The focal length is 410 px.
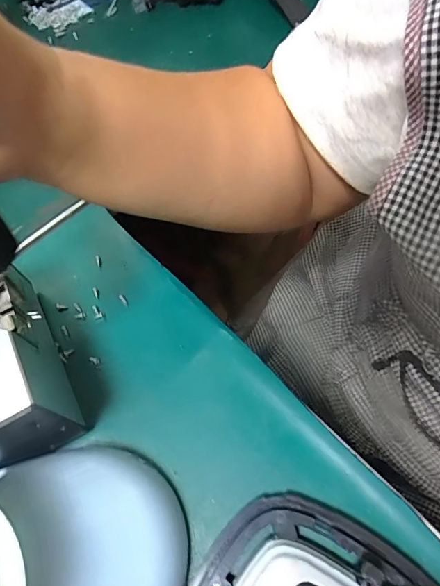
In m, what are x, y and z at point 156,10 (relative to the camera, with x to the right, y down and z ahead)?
(-0.078, -0.352, 0.498)

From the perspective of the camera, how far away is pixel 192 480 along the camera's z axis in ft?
0.850

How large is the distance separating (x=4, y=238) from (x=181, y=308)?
0.140 meters

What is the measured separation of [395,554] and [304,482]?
0.189 feet

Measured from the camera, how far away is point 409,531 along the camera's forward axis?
0.783 ft

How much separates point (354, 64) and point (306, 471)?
24.0 centimetres

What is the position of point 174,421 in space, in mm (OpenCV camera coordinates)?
(-29, 84, 275)

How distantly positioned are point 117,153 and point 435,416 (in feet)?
0.949

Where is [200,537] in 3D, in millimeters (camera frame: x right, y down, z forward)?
(-11, 140, 244)

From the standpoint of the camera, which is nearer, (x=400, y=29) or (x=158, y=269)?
(x=400, y=29)

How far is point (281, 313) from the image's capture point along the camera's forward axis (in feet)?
1.762

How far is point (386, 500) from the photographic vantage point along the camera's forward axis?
0.247 meters

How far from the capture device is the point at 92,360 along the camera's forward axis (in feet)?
0.970

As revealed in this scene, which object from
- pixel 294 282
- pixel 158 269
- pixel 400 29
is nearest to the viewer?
pixel 400 29

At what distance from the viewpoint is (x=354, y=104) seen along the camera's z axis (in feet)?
0.781

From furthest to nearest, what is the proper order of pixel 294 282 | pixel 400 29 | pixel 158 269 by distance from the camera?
pixel 294 282 → pixel 158 269 → pixel 400 29

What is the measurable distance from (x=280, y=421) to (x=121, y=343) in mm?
123

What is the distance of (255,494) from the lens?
25.0 cm

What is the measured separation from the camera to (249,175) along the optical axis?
0.814 feet

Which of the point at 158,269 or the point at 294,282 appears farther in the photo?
the point at 294,282

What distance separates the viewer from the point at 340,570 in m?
0.222

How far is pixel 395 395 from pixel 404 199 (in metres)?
0.199
